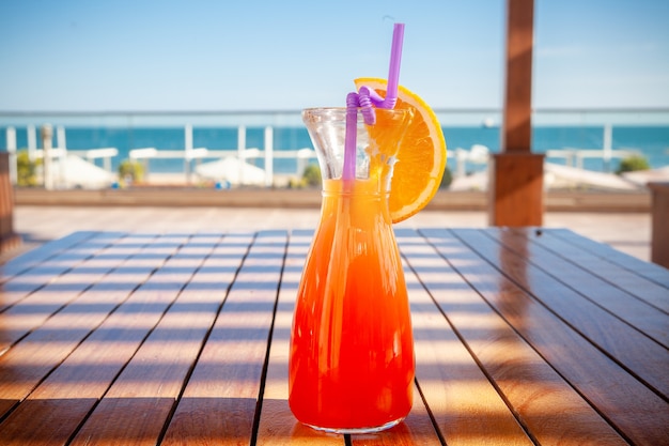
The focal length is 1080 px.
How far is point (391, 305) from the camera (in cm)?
56.2
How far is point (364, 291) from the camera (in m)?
0.556
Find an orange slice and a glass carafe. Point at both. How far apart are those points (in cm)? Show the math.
Orange slice: at (414, 154), depth ≈ 61.3 cm
Glass carafe: at (353, 288), depth ≈ 55.5 cm
Difference across the image ≈ 8.1 cm
Depth difference = 61.3 − 55.5 = 5.8 cm
Total distance = √(difference across the image² + depth difference²) = √(8.1² + 5.8²) = 10.0 cm
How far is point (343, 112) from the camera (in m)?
0.541
